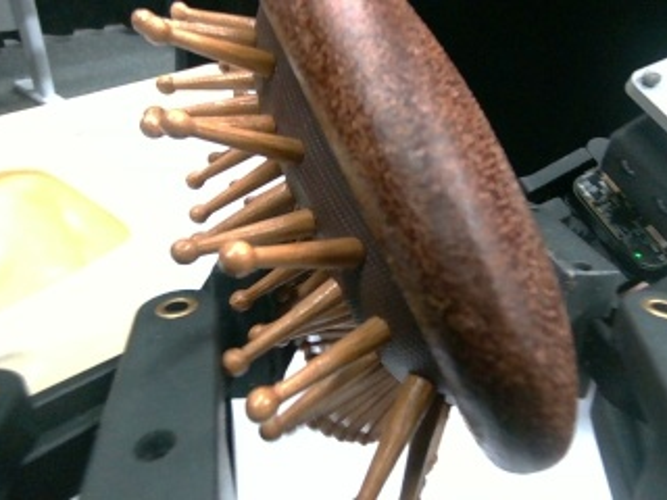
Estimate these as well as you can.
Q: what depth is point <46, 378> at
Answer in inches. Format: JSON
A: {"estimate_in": 6.2}
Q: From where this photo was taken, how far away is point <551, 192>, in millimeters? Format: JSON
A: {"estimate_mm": 193}
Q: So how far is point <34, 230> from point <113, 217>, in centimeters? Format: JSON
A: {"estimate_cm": 5.4}
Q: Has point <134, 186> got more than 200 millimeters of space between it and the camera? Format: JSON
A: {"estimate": true}
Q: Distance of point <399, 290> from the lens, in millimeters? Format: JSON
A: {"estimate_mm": 64}
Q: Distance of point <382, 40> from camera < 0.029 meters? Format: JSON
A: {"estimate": false}
